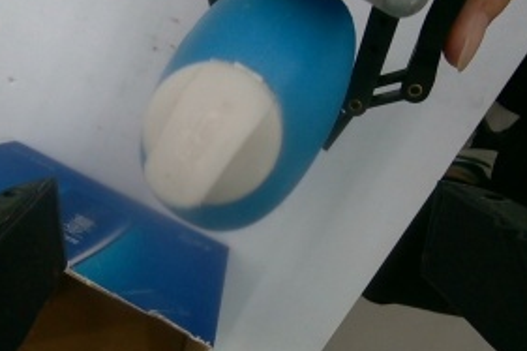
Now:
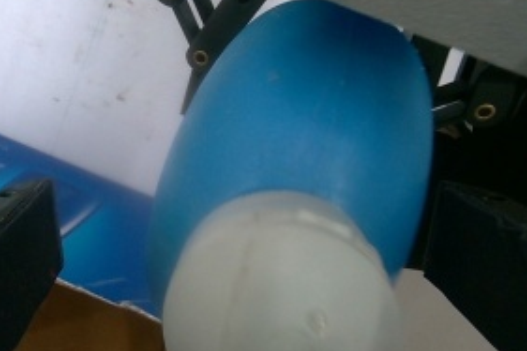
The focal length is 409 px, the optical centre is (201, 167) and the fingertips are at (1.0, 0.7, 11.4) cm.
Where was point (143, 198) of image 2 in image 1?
[169, 221]
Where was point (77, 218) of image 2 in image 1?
[112, 235]
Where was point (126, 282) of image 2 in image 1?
[153, 293]
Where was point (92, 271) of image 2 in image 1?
[124, 281]
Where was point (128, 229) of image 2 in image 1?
[155, 249]
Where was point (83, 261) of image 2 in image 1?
[117, 273]
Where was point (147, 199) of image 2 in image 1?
[173, 225]
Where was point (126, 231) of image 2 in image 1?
[153, 250]
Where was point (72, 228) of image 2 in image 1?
[108, 243]
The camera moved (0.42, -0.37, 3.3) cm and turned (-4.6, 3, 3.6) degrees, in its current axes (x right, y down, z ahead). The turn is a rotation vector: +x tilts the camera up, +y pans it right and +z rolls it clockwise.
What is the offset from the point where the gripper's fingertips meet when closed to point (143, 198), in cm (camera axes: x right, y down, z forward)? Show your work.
In image 1: (169, 221)
Lens distortion: small
With the camera's turn undone = (169, 221) rotated by (4.6, -3, -3.6) degrees = (150, 191)
Shift in x = 150 − 143 = 7 px, too small to triangulate
Depth ≈ 37.3 cm
Right of the camera = (x − centre x) × depth / focal length = (143 − 201) × 37.3 / 409 = -5.3 cm
Down from the camera = (y − centre y) × depth / focal length = (198 − 167) × 37.3 / 409 = 2.8 cm
Offset = (right, down, depth) − fingertips = (-5.3, 2.8, 37.3) − (1.0, 0.7, 11.4) = (-6.3, 2.1, 25.9) cm
Would the fingertips close on that exact spot? no
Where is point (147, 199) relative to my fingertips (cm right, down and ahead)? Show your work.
In image 1: (173, 225)
Lens distortion: small
With the camera's turn undone = (173, 225) rotated by (4.6, -3, -3.6) degrees = (154, 194)
Shift in x = 154 − 147 = 7 px, too small to triangulate
Depth ≈ 37.4 cm
Right of the camera = (x − centre x) × depth / focal length = (147 − 201) × 37.4 / 409 = -4.9 cm
Down from the camera = (y − centre y) × depth / focal length = (199 − 167) × 37.4 / 409 = 2.9 cm
Offset = (right, down, depth) − fingertips = (-4.9, 2.9, 37.4) − (1.0, 0.7, 11.4) = (-5.9, 2.2, 26.0) cm
Would the fingertips close on that exact spot? no
